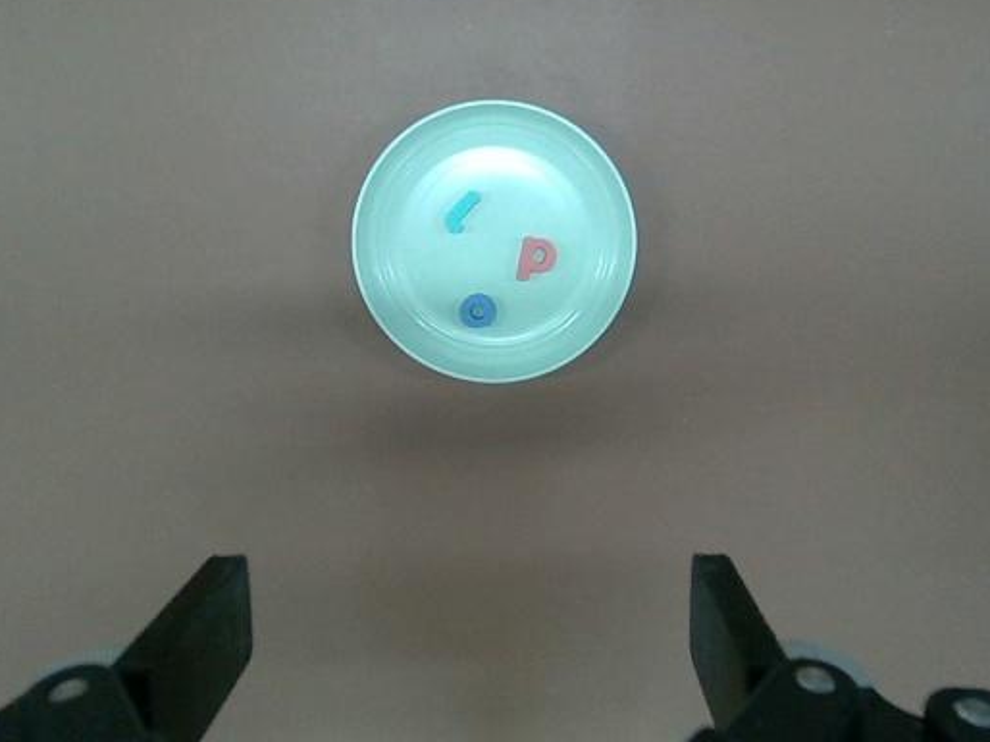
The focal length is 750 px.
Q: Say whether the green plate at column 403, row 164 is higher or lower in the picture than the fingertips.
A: higher
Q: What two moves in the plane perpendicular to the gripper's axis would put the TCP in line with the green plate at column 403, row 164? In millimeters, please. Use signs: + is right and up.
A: [-71, 116]
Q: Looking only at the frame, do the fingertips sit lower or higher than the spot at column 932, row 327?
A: lower
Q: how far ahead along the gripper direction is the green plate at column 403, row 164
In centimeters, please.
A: 36.5
